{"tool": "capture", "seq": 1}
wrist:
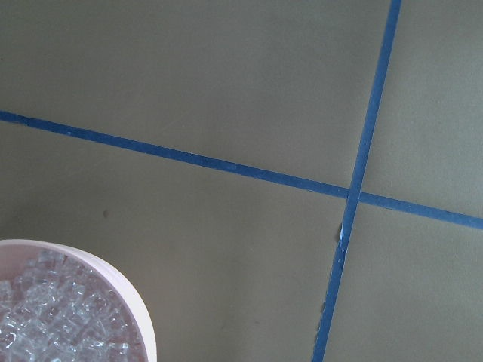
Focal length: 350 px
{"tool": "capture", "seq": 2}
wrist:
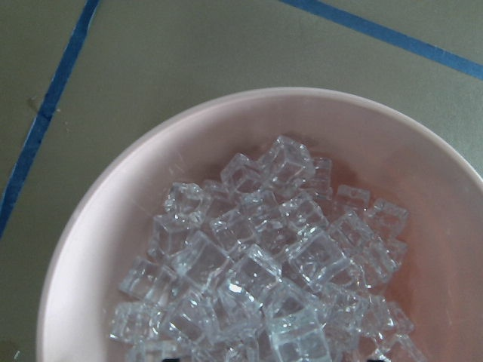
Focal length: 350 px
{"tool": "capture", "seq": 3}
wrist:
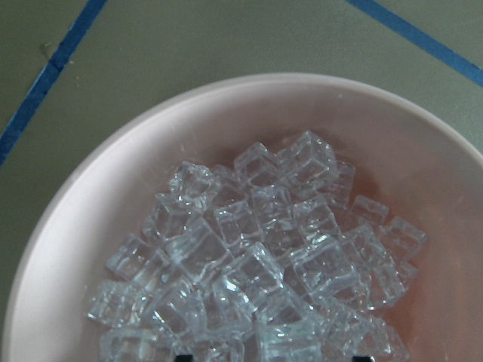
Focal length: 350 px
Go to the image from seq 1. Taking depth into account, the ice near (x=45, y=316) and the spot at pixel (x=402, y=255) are 325 millimetres apart.
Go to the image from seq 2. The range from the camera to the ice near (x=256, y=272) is 186 millimetres.
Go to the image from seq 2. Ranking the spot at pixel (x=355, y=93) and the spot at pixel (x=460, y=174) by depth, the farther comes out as the spot at pixel (x=355, y=93).
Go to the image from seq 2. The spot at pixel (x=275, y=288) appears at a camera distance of 185 millimetres.
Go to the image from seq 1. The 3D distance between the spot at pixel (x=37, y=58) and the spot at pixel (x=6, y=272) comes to 215 millimetres.
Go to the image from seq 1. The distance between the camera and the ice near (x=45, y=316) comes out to 296 millimetres.
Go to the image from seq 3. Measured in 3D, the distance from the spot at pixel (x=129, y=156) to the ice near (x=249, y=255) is 74 millimetres.
